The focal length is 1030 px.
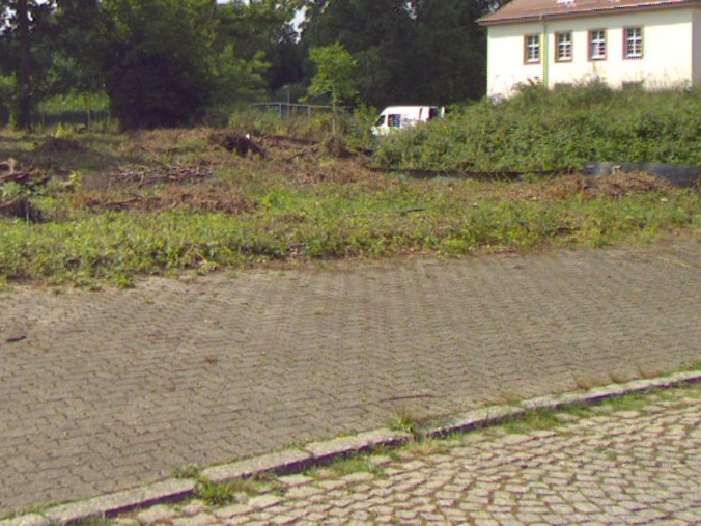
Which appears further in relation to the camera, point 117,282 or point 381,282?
point 381,282

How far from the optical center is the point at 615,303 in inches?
383

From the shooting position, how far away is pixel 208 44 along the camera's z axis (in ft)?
238

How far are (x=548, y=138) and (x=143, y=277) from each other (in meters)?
25.8

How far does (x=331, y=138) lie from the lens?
43106 mm

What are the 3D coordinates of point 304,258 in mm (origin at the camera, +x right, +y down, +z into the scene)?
(-504, -39, 11209)

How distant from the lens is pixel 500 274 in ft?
36.4

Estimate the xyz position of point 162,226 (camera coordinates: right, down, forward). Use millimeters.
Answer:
(-2203, -372, 12232)

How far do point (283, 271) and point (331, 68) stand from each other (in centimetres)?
3681

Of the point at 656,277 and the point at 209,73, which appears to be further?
the point at 209,73

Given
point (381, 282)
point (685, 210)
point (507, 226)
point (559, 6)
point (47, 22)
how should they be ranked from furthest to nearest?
point (559, 6), point (47, 22), point (685, 210), point (507, 226), point (381, 282)

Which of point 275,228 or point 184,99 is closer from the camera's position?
point 275,228

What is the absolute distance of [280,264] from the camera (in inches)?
435

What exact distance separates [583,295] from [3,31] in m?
56.5

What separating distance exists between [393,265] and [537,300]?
190 centimetres

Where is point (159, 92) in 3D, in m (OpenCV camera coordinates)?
(-11.50, -9.91, 62.47)

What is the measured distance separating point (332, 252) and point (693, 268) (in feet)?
12.1

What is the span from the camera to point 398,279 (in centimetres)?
1047

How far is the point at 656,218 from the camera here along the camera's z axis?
53.2 ft

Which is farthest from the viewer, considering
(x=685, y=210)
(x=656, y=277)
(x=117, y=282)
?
(x=685, y=210)

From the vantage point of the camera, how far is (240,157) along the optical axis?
33.2 metres

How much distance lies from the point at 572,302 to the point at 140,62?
55.9 m

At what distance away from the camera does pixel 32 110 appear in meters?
68.1
